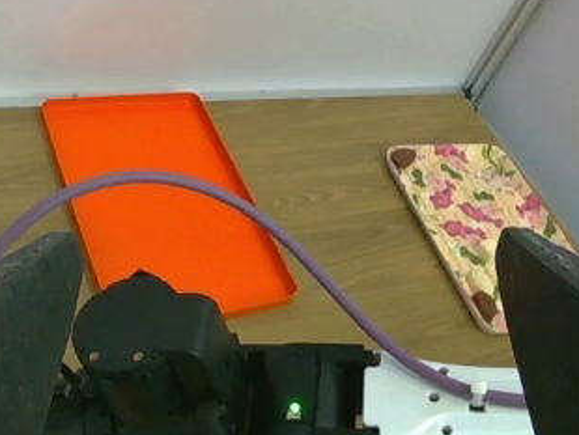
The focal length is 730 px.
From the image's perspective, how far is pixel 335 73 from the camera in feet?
3.426

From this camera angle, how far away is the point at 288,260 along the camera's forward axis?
2.681 ft

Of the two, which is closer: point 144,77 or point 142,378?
point 142,378

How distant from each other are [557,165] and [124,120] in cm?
64.5

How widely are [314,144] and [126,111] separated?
9.75 inches

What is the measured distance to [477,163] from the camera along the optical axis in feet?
3.435

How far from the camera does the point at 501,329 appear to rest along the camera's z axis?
84.9 cm

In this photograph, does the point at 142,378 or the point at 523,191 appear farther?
the point at 523,191

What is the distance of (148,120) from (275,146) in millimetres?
164

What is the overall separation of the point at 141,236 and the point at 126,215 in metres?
0.030

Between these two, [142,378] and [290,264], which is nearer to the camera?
[142,378]

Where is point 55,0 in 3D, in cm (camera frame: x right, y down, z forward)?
(-25.1, -23.2, 76.3)

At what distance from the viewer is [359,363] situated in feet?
1.335

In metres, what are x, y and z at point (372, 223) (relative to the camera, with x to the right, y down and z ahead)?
(0.102, 0.006, 0.901)

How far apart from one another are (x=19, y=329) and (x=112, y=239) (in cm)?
64.9

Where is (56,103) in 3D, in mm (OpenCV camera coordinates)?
(-272, -134, 847)

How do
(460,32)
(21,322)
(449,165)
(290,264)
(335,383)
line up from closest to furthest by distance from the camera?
1. (21,322)
2. (335,383)
3. (290,264)
4. (449,165)
5. (460,32)

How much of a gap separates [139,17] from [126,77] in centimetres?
8.9

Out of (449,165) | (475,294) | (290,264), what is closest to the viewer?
(290,264)

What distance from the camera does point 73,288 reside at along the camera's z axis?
14.8cm

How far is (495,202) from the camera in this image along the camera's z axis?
1.000m

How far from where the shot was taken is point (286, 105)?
995 mm

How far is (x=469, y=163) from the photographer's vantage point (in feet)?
3.412
